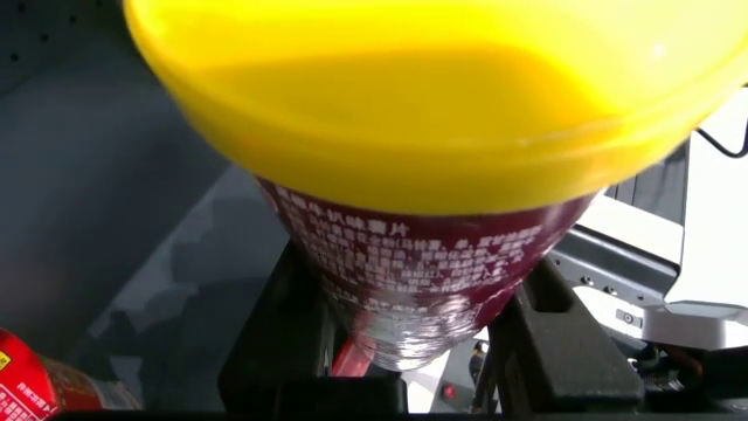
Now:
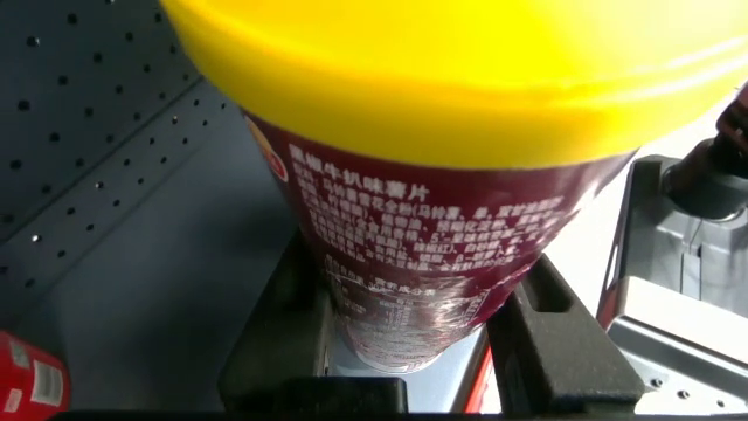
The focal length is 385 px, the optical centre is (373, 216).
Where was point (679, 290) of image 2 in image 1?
[615, 197]
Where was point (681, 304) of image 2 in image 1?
[615, 209]
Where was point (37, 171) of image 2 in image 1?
out of view
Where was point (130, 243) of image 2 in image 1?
[32, 98]
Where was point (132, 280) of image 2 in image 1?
[34, 133]
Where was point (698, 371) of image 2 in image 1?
[623, 269]
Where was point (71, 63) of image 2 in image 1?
out of view
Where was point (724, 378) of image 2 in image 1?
[645, 274]
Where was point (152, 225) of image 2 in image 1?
[59, 81]
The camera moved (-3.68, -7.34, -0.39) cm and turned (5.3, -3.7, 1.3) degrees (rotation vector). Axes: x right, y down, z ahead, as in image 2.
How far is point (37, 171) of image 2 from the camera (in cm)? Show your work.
Match in image 1: out of view, so can't triangulate
Estimated depth: about 23.5 cm
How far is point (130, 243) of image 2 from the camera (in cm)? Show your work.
Match in image 1: (32, 98)
Lens distortion: small
Without the rotation = (32, 98) rotated by (-5.3, 3.7, -1.3) degrees = (79, 148)
Disparity in y = 148 - 243 = -95 px
Pixels from centre = 148 - 216 = -68 px
Depth = (focal length * move down - pixels from centre * move ahead) / disparity = (385 * (-7.34) - (-68) * (-0.39)) / (-95) = (-2825.9 - 26.52) / (-95) = -2852.42 / (-95) = 30.0 cm
